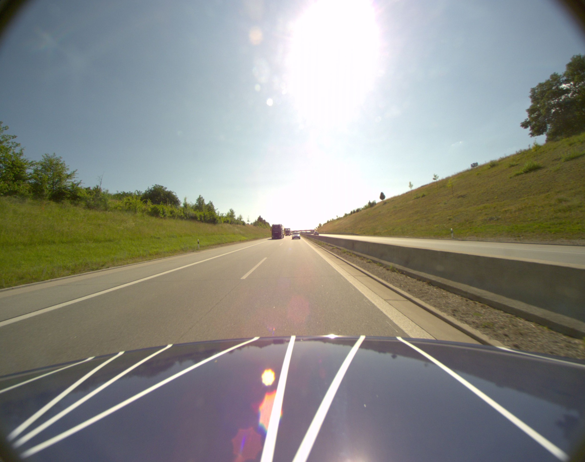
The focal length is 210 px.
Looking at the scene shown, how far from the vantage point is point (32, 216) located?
13300mm

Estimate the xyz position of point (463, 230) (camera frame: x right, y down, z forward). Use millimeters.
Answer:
(19492, -303, 23592)

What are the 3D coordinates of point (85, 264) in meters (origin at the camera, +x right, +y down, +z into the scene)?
(-11.00, 1.63, 10.87)

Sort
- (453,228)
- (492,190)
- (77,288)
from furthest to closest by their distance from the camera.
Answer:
(492,190)
(453,228)
(77,288)

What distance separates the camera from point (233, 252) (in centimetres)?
1833

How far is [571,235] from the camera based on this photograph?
45.5ft

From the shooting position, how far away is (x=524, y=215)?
1941cm

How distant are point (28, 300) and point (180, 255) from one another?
12.0m

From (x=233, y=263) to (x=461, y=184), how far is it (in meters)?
56.2

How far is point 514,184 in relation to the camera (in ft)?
93.6

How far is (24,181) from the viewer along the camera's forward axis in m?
15.6

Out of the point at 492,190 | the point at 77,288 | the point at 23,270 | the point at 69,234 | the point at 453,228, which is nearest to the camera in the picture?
the point at 77,288

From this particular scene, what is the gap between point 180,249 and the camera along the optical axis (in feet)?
64.8

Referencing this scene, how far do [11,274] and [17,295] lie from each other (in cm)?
249

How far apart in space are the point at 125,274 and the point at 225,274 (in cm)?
489

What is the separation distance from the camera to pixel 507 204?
23735mm

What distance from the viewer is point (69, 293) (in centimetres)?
646

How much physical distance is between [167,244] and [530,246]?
92.2 ft

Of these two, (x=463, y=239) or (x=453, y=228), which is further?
(x=453, y=228)

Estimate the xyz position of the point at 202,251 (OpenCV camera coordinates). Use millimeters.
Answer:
(-9473, 1916, 21303)

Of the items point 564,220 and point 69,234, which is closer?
point 69,234

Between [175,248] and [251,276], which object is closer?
[251,276]

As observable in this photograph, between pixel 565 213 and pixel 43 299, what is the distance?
30.7 metres
